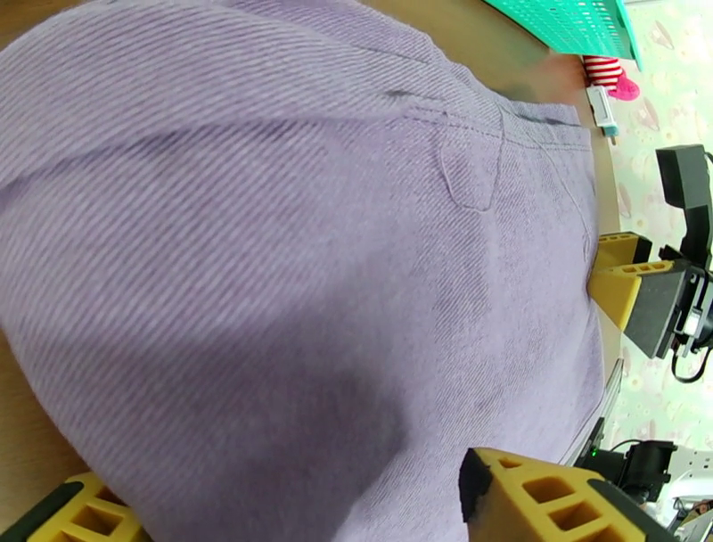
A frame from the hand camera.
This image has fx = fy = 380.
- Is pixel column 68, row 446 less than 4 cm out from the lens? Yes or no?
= No
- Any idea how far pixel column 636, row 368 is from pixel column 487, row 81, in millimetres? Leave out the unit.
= 768
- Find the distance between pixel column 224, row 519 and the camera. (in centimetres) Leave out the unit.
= 7.5
